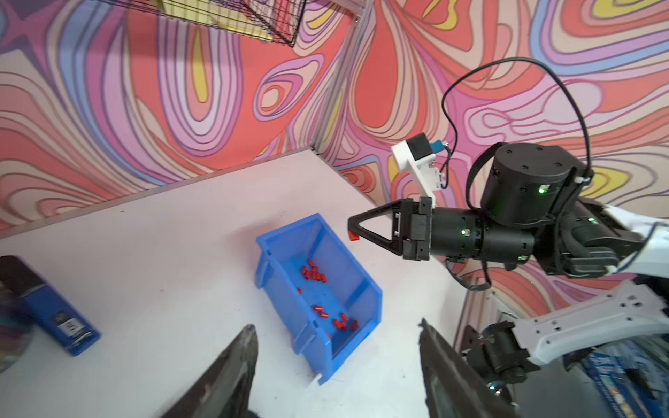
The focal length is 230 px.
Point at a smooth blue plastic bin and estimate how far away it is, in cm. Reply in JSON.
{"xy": [305, 240], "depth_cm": 53.8}
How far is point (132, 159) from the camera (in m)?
0.49
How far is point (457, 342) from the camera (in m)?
0.57
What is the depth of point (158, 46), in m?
0.41
